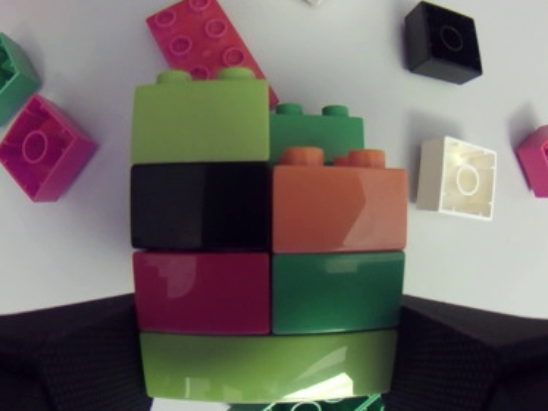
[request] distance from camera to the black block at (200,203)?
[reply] It's 7.6 cm away.
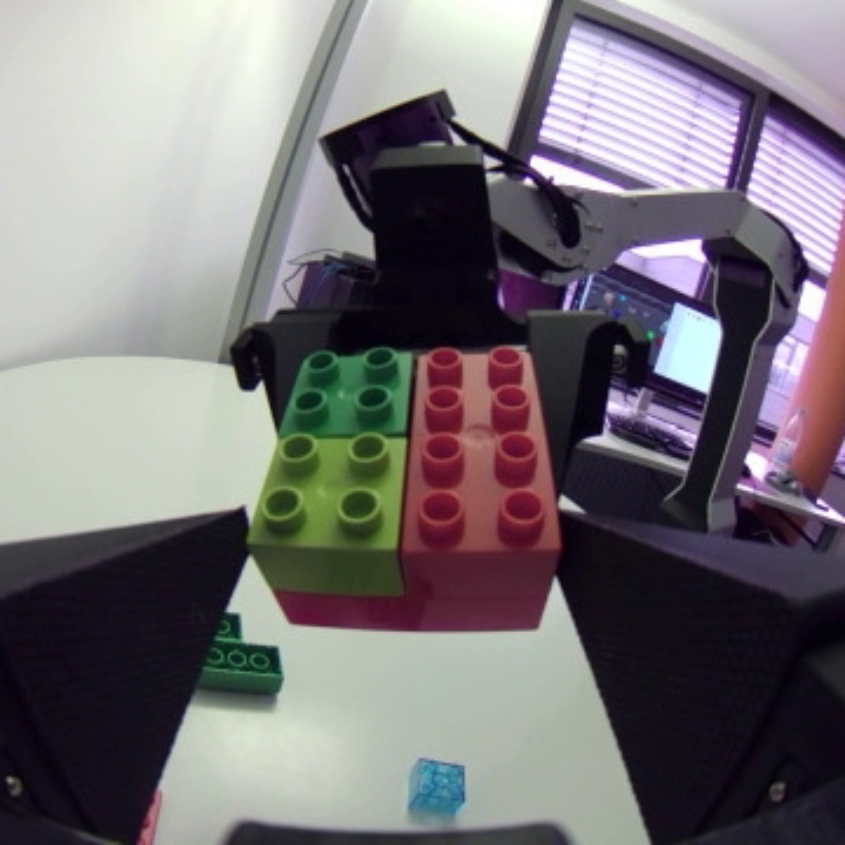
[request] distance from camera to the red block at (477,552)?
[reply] It's 9.6 cm away.
